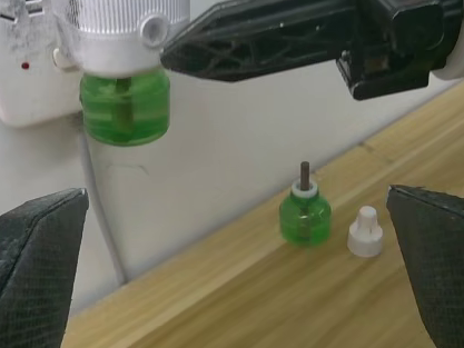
comparing the small white cap at pixel [364, 230] and the spare green bottle at pixel [303, 216], the one that's actually smaller is the small white cap.
If the robot picked up the spare green bottle at pixel [303, 216], it would carry it to the green liquid bottle at pixel [126, 106] by moving it to the left in the frame.
Which way the small white cap at pixel [364, 230] moves to reach the green liquid bottle at pixel [126, 106], left or right in the image: left.
Along the camera's depth axis, the green liquid bottle at pixel [126, 106] relative to the spare green bottle at pixel [303, 216] is closer.
toward the small white cap at pixel [364, 230], the camera-relative depth direction for the green liquid bottle at pixel [126, 106]: farther
